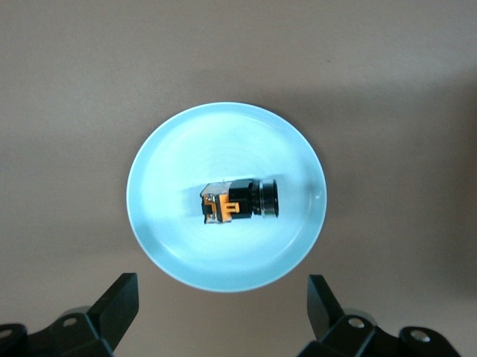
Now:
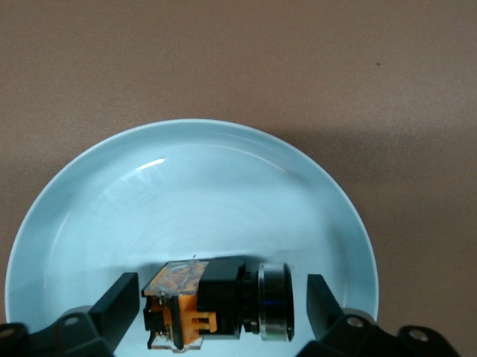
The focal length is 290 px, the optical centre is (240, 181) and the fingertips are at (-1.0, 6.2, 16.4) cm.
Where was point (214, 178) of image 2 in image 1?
[232, 134]
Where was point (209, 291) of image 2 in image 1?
[234, 193]
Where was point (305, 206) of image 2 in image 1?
[285, 148]
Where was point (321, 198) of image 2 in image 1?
[294, 142]
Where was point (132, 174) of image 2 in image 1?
[186, 134]
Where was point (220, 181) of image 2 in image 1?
[236, 136]
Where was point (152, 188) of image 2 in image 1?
[197, 142]
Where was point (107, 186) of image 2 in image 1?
[172, 141]
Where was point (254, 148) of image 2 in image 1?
[255, 116]
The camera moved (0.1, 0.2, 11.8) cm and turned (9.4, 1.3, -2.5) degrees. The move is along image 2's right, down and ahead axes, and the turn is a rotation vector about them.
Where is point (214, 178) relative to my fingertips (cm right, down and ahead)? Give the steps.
In image 1: (232, 134)
Lens distortion: small, but the shift is too small to rely on once the turn is undone
Estimated depth ≈ 15.2 cm
Right of the camera = (x - centre x) · depth / focal length = (214 - 240) · 15.2 / 290 = -1.4 cm
Down from the camera = (y - centre y) · depth / focal length = (178 - 181) · 15.2 / 290 = -0.2 cm
Offset = (right, down, depth) - fingertips = (-1.4, -0.2, 15.2) - (-1.0, 6.2, 16.4) = (-0.4, -6.4, -1.2) cm
Between the fingers? no
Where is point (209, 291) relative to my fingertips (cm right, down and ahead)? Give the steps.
In image 1: (234, 193)
Lens distortion: small
Without the rotation = (234, 193) rotated by (-9.4, -1.3, 2.5) degrees = (226, 241)
Shift in y = 241 - 291 = -50 px
Pixels from centre = 241 - 181 = 60 px
Depth = (focal length · move down - pixels from centre · move ahead) / shift = (290 · 0.2 - 60 · 11.8) / (-50) = (58 - 708) / (-50) = -650 / (-50) = 13.0 cm
Right of the camera = (x - centre x) · depth / focal length = (209 - 240) · 13.0 / 290 = -1.4 cm
Down from the camera = (y - centre y) · depth / focal length = (291 - 181) · 13.0 / 290 = 4.9 cm
Offset = (right, down, depth) - fingertips = (-1.4, 4.9, 13.0) - (-1.0, 6.2, 16.4) = (-0.4, -1.3, -3.4) cm
Between the fingers? maybe
